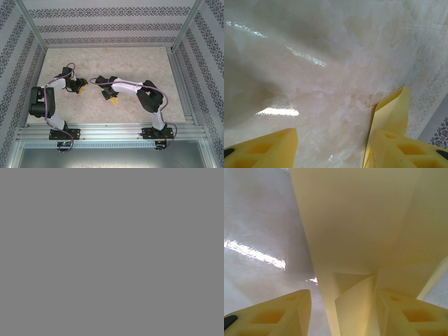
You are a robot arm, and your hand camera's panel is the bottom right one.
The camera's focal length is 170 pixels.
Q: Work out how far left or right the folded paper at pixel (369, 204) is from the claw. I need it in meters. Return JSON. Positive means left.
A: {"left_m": -0.015}
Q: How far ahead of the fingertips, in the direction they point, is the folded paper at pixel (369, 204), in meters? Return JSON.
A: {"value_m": 0.029}
